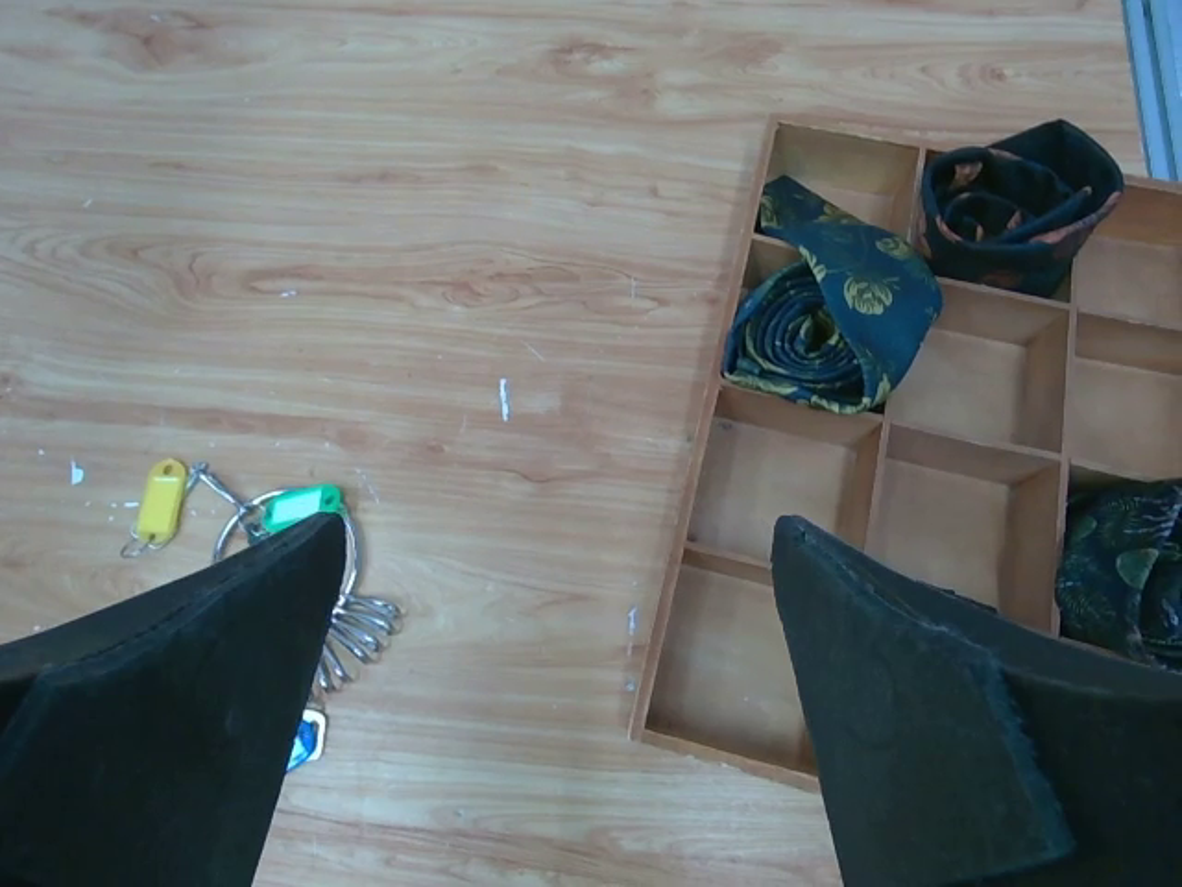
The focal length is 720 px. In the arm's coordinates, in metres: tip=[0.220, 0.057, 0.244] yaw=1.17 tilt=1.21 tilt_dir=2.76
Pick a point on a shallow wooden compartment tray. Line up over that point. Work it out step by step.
Shallow wooden compartment tray: pixel (1027, 398)
Where the gripper would land: (592, 629)
Offset right in the image ≈ 0.237 m
Offset up in the image ≈ 0.119 m
Image right, in the arm's axes = (cos(yaw), sin(yaw)) = (cos(1.17), sin(1.17)) = (0.390, 0.921)
Image up, in the arm's axes = (-sin(yaw), cos(yaw)) = (-0.921, 0.390)
Move = offset right × image right + offset up × image up = 0.237 × (0.390, 0.921) + 0.119 × (-0.921, 0.390) = (-0.017, 0.265) m
New position = tip + move = (0.220, 0.057) + (-0.017, 0.265) = (0.203, 0.322) m
Length of the move = √((-0.017)² + 0.265²) = 0.266 m
Lined up before the move (within 0.02 m)? 0.266 ≥ 0.02, so no
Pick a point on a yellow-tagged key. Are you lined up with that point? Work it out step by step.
Yellow-tagged key: pixel (157, 522)
Where the gripper would land: (592, 629)
Offset right in the image ≈ -0.243 m
Offset up in the image ≈ 0.056 m
Image right, in the arm's axes = (cos(yaw), sin(yaw)) = (cos(1.17), sin(1.17)) = (0.390, 0.921)
Image up, in the arm's axes = (-sin(yaw), cos(yaw)) = (-0.921, 0.390)
Move = offset right × image right + offset up × image up = -0.243 × (0.390, 0.921) + 0.056 × (-0.921, 0.390) = (-0.146, -0.202) m
New position = tip + move = (0.220, 0.057) + (-0.146, -0.202) = (0.074, -0.145) m
Length of the move = √((-0.146)² + (-0.202)²) = 0.249 m
Lined up (within 0.02 m)? 0.249 ≥ 0.02, so no
